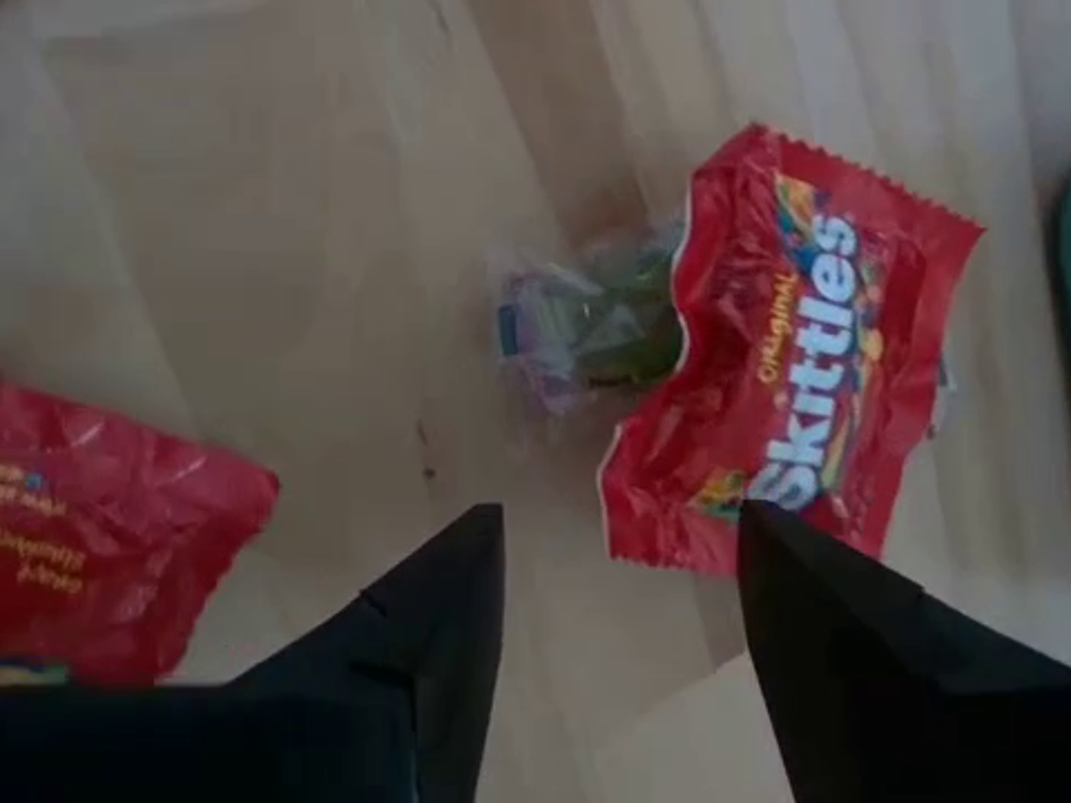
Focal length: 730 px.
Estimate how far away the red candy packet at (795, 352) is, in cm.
13.4
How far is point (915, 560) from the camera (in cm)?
18.2
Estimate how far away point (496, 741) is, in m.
0.143
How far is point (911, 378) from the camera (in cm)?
14.2
